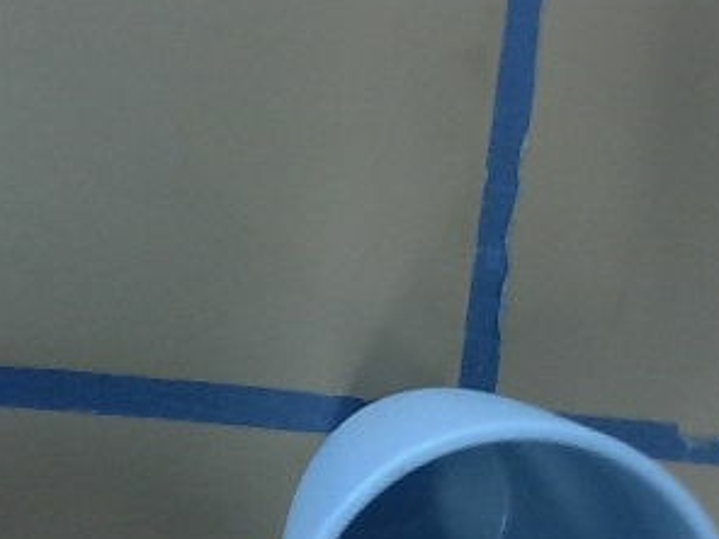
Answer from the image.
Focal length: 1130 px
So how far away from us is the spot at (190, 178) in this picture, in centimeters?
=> roughly 27.4 cm
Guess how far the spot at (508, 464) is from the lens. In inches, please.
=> roughly 10.9 in
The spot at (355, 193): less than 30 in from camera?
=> yes
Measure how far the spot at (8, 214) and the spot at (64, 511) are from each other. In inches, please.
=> roughly 2.9 in
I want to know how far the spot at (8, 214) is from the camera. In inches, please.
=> roughly 10.6 in
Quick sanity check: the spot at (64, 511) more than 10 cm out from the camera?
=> yes
